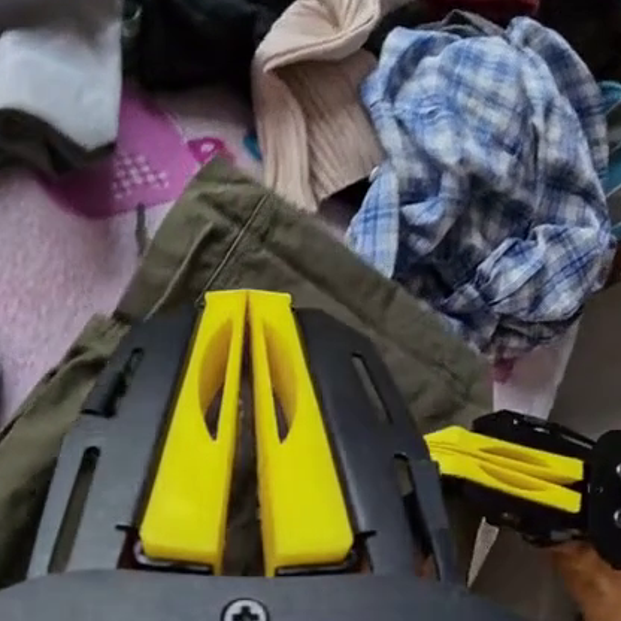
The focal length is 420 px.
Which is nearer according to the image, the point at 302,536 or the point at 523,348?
the point at 302,536

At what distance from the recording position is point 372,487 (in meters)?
0.074

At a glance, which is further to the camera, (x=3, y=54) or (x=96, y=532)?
(x=3, y=54)

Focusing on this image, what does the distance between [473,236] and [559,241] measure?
0.120 metres

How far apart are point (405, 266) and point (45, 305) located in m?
0.316

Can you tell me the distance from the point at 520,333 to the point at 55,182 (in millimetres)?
491

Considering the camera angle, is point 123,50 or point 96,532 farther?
point 123,50

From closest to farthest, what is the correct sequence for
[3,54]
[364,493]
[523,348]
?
[364,493] → [3,54] → [523,348]

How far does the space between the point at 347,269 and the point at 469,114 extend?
25.0cm

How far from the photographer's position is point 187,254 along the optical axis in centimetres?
19.9

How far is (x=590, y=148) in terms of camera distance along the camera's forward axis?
1.601ft

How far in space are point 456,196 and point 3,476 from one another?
1.263ft

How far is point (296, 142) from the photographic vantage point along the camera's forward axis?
0.363 metres

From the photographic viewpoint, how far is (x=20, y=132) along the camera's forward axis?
0.189 meters

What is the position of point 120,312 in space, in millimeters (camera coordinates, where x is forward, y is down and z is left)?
(185, 1, 89)

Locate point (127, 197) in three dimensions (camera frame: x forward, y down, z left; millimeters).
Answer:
(281, -84, 132)

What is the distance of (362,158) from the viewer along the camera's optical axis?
0.398 meters

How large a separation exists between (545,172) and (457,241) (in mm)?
150

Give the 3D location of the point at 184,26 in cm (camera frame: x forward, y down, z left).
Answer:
(31.3, -25.5, 10.3)

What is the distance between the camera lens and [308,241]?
23.3cm

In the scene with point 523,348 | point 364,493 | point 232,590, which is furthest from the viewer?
point 523,348

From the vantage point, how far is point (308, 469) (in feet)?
0.247

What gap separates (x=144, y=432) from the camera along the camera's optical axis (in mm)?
75
